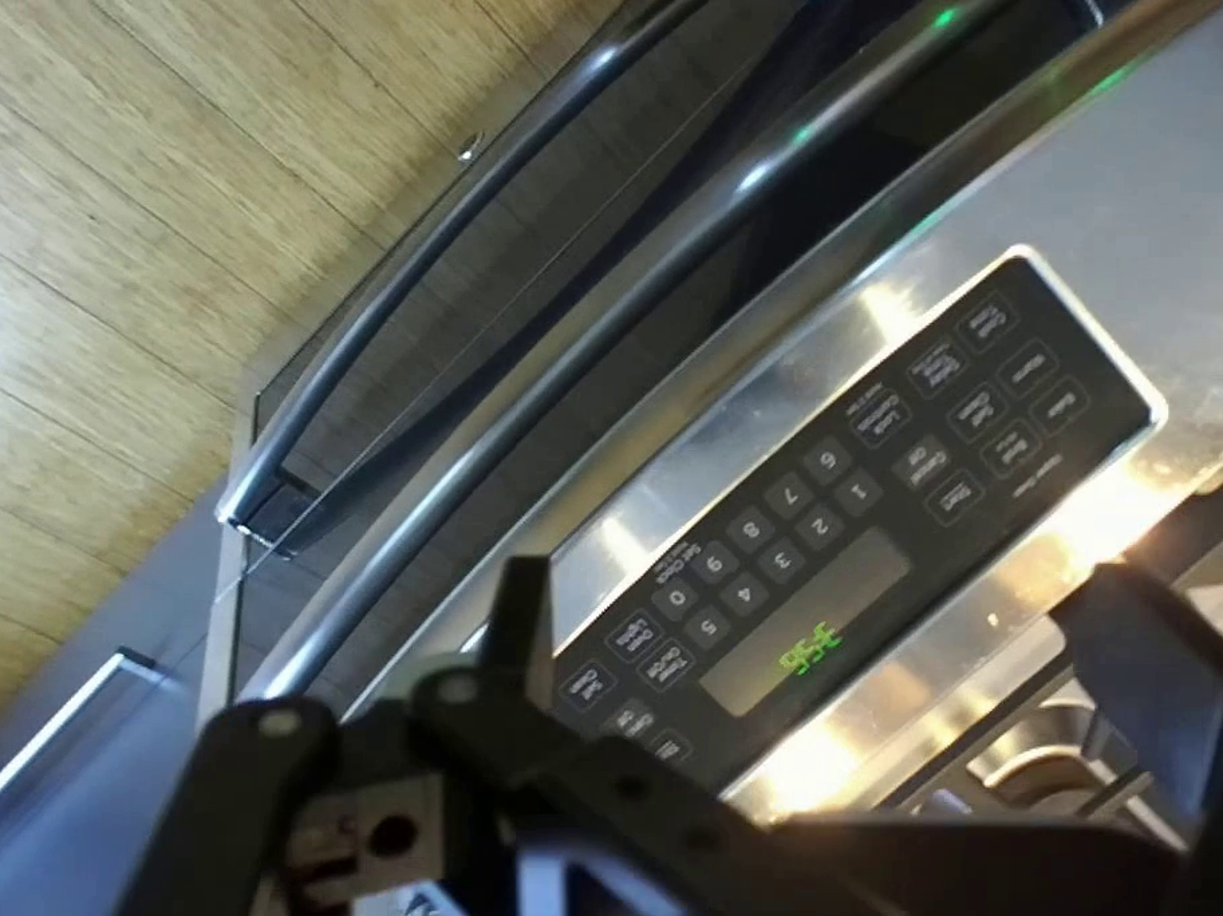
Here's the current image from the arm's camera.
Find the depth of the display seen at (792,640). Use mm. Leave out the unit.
375
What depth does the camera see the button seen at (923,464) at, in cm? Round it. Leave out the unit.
36
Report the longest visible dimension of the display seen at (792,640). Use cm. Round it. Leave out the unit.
9
